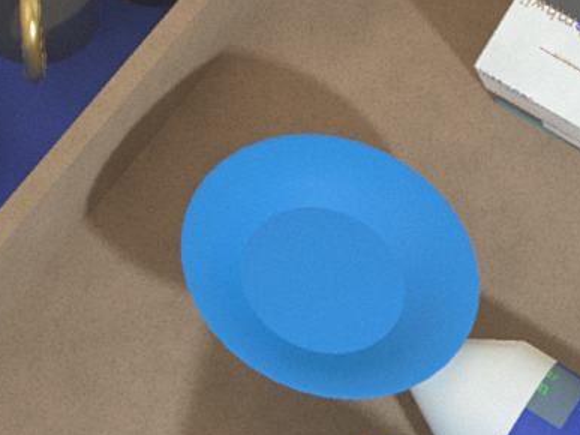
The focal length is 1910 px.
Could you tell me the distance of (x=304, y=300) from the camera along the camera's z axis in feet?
2.947

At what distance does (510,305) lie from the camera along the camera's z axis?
0.972 meters

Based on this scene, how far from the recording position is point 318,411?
0.939 metres

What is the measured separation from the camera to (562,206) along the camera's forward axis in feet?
3.282

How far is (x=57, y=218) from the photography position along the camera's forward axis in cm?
93.9

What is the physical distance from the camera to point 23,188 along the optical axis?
2.966 ft

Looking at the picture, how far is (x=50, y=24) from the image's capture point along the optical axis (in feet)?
3.253

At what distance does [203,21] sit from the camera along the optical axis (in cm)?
97.2
